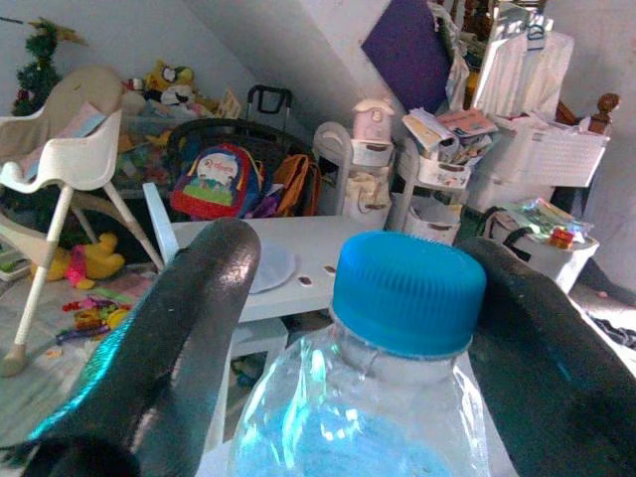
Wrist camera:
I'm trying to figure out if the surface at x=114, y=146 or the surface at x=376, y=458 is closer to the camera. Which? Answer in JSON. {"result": "surface at x=376, y=458"}
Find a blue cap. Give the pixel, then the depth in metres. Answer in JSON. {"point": [407, 287], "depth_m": 0.08}
